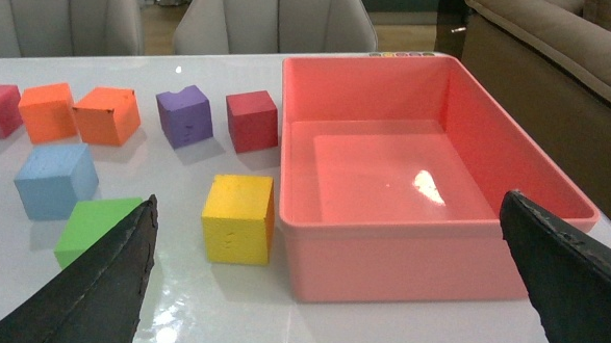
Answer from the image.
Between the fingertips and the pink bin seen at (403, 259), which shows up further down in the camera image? the pink bin seen at (403, 259)
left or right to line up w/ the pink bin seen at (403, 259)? right
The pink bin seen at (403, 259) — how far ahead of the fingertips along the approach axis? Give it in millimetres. about 152mm
